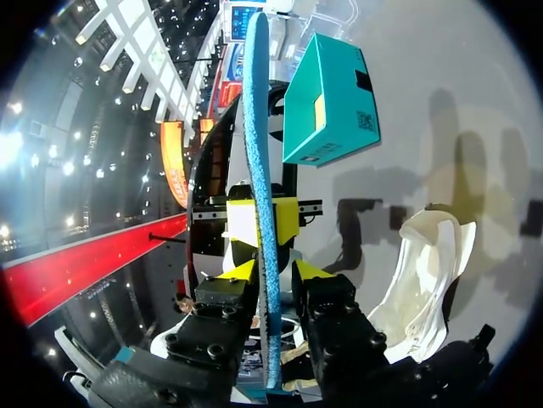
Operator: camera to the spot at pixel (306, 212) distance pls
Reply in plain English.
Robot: Maybe 0.18 m.
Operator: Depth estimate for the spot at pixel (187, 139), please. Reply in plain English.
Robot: 5.75 m or so.
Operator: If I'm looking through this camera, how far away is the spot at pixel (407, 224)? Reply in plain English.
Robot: 0.15 m, roughly.
